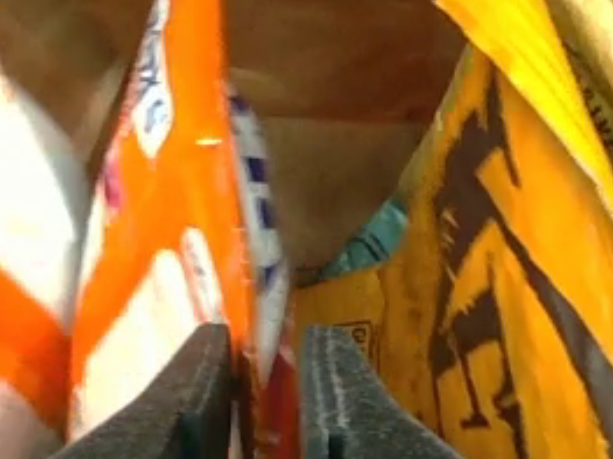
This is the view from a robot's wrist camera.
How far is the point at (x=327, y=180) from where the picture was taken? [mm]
373 millimetres
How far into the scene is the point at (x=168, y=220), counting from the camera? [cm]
16.5 centimetres
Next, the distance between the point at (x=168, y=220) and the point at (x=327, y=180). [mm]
212 millimetres
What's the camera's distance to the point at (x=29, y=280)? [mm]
211 millimetres
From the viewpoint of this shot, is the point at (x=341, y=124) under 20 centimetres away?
Nope
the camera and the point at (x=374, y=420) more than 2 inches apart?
Yep
